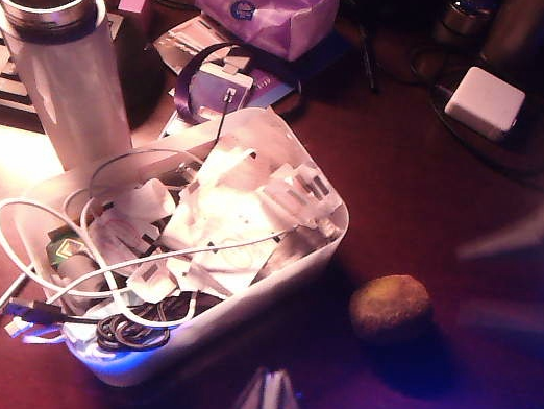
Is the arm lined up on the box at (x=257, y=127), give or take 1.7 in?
no
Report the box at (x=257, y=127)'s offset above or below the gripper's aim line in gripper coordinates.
down: 2.9 in
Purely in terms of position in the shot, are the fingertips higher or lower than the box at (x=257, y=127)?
lower
